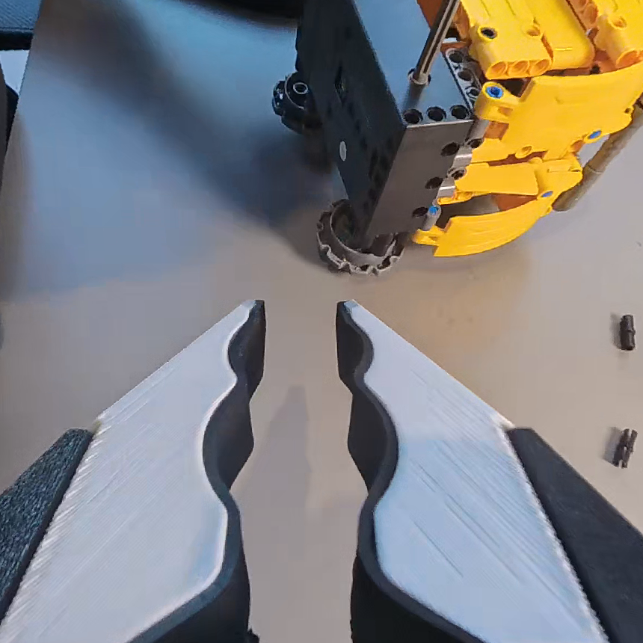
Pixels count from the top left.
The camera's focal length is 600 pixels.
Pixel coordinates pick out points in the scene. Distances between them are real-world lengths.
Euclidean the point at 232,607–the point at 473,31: 7.6 inches
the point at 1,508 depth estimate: 3.1 inches
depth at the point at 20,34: 17.6 inches
